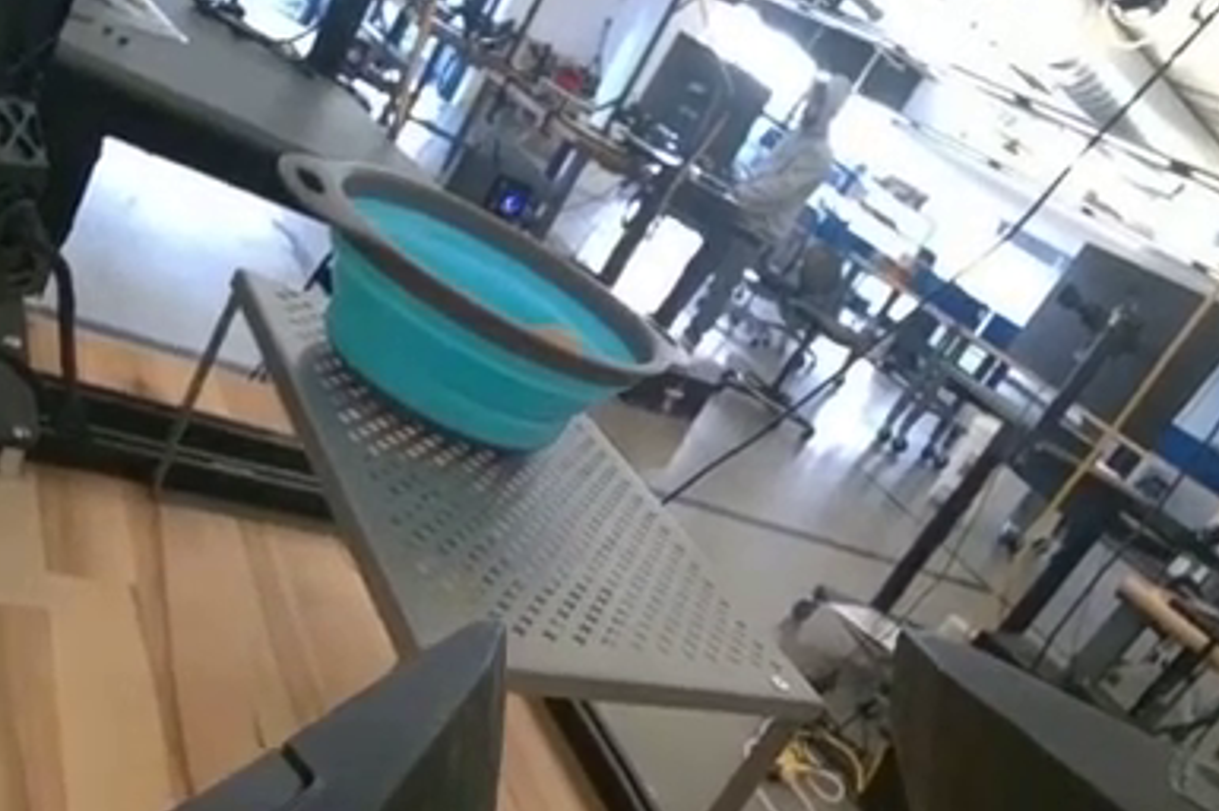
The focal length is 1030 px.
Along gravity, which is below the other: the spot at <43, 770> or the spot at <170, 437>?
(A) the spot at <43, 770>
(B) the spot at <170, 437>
(A)
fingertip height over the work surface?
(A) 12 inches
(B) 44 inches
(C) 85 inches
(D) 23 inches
(A)
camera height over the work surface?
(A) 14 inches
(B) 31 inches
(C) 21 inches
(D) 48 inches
(A)
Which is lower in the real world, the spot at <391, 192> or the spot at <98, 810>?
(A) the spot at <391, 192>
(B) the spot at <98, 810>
(B)
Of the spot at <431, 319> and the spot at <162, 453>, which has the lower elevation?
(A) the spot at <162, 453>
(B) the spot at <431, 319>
(A)
